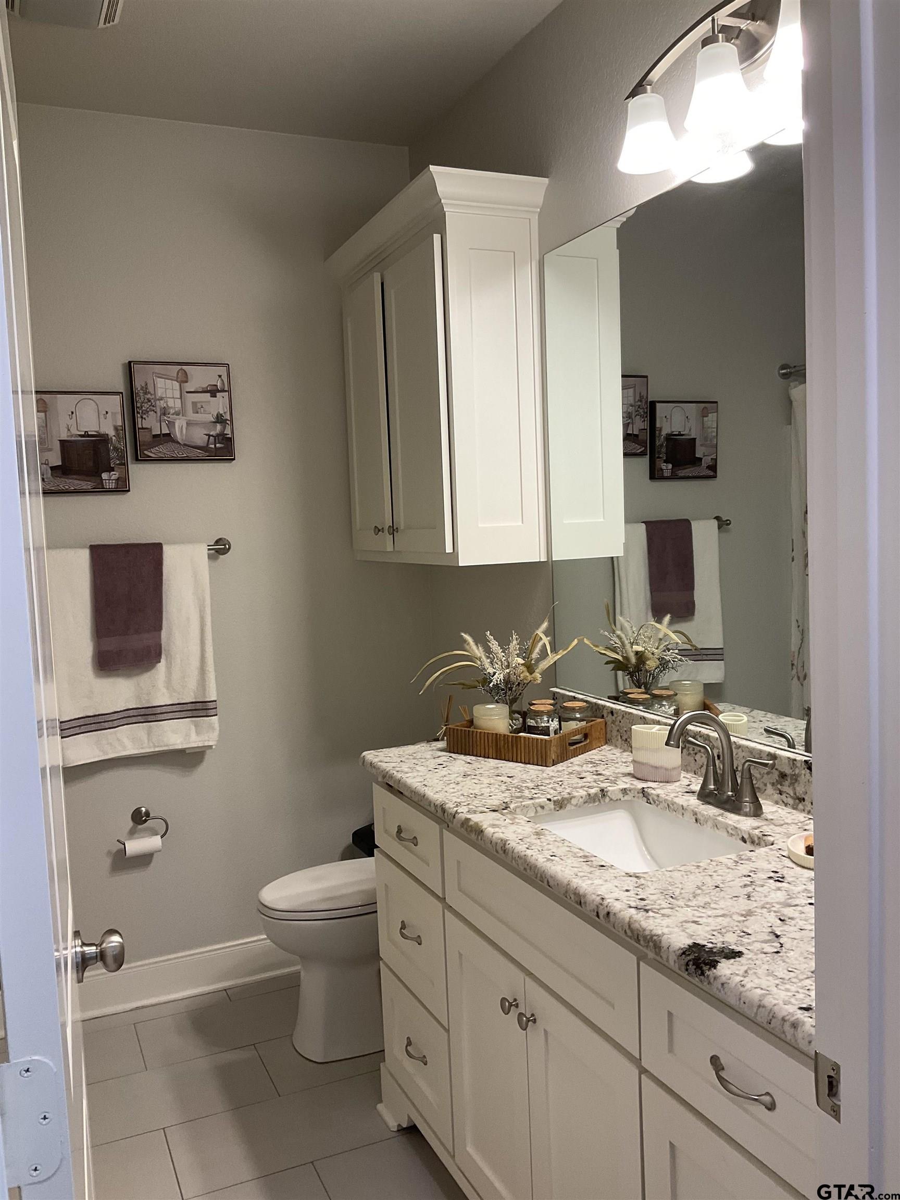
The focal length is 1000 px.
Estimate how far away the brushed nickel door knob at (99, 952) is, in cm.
132.6
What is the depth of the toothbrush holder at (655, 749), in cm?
213.8
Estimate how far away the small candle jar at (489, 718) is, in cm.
243.6
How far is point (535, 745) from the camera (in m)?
2.438
